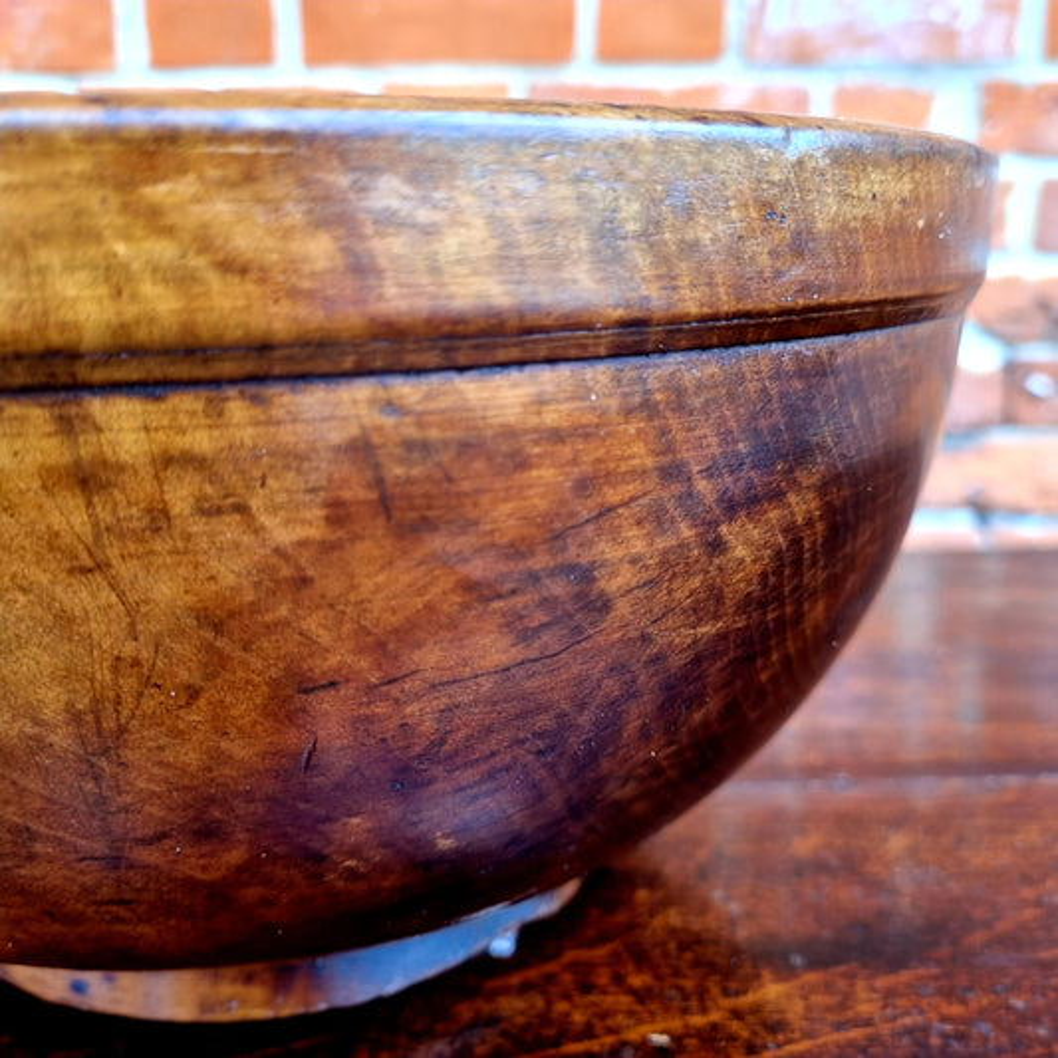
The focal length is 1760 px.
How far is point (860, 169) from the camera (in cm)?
71.0
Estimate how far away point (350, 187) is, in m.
0.661
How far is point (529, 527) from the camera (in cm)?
69.3
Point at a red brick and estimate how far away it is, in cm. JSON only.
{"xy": [681, 96], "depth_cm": 133.3}
